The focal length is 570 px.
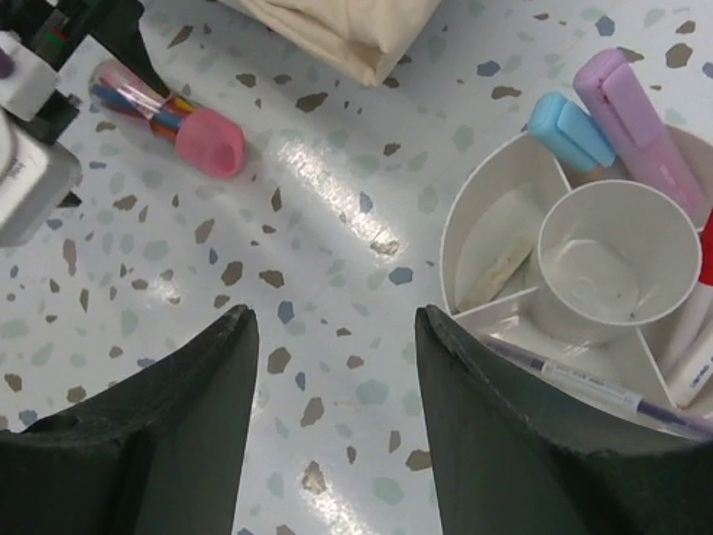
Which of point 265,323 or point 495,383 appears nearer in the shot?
point 495,383

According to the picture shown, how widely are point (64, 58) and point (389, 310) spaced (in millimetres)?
232

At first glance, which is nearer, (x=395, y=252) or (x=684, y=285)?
(x=684, y=285)

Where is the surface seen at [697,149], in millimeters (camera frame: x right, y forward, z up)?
(156, 261, 54)

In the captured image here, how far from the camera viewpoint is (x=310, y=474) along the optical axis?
1.180 ft

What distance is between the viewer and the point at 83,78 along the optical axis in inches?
18.59

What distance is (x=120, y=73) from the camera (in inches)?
16.04

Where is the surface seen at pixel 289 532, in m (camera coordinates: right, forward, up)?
(-0.041, 0.355, -0.164)

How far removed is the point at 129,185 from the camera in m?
0.44

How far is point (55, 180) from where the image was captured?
0.19 m

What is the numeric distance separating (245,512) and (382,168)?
243 mm

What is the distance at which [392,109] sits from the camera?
15.85 inches

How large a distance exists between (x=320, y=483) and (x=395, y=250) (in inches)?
6.10

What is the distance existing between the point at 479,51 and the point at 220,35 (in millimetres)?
206

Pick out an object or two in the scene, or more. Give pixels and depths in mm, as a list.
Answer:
- blue marker [567, 132]: 255 mm
- pink marker [639, 132]: 251 mm
- thin pen [589, 378]: 262 mm
- white round organiser [473, 204]: 299 mm

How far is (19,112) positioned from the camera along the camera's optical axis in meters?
0.18

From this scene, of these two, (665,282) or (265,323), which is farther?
(265,323)

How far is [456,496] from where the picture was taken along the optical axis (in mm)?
101
